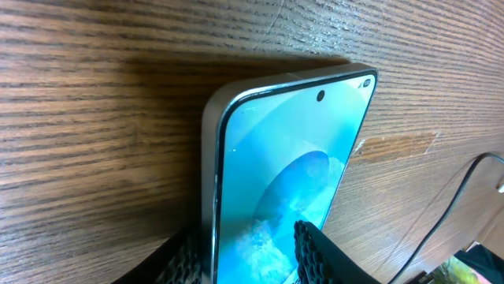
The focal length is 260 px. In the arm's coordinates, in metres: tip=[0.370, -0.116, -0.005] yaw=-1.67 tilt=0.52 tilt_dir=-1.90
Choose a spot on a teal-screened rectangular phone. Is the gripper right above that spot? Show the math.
Teal-screened rectangular phone: at (291, 188)
Where the gripper would land: (250, 233)
Offset right in the picture ≈ 0.015 m
Offset up in the picture ≈ 0.017 m
Picture right, in the arm's axes = (cos(yaw), sin(yaw)) = (cos(-1.67), sin(-1.67)) = (-0.099, -0.995)
Picture up, in the arm's axes = (-sin(yaw), cos(yaw)) = (0.995, -0.099)
Move = offset right × picture right + offset up × picture up = 0.015 × (-0.099, -0.995) + 0.017 × (0.995, -0.099) = (0.015, -0.017) m
Target = tip + move = (0.370, -0.116) + (0.015, -0.017) = (0.385, -0.133) m
Length of the move = √(0.015² + (-0.017)²) = 0.023 m
Lined up (within 0.02 m)? 0.023 ≥ 0.02, so no
